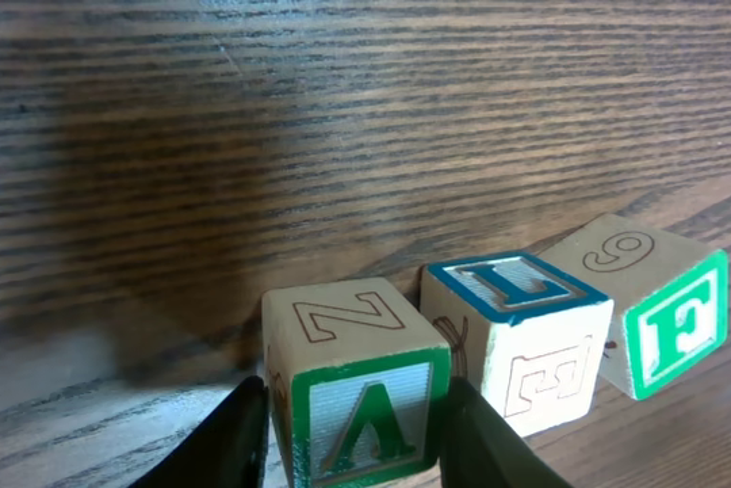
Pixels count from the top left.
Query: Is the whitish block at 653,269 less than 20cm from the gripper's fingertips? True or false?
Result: true
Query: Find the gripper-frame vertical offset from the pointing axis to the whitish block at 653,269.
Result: 2.4cm up
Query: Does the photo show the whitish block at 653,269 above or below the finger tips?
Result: above
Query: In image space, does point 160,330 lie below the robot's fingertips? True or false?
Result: false
